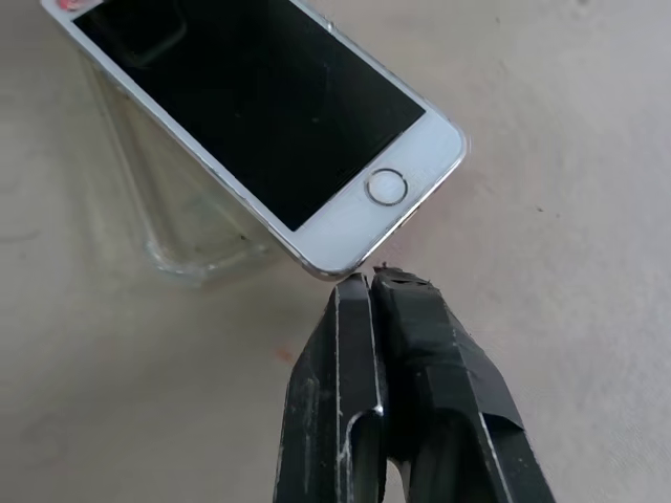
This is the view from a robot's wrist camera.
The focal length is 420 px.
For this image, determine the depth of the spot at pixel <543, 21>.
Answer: 15.1 cm.
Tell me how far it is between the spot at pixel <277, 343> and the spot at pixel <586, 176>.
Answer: Around 10.9 cm.
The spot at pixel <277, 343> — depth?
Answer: Depth: 10.5 cm.
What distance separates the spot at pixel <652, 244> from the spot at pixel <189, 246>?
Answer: Looks like 13.7 cm.
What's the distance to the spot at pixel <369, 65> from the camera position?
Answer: Depth: 11.5 cm.
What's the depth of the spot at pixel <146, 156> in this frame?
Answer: Roughly 12.5 cm.
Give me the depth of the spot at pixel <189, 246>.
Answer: About 11.6 cm.
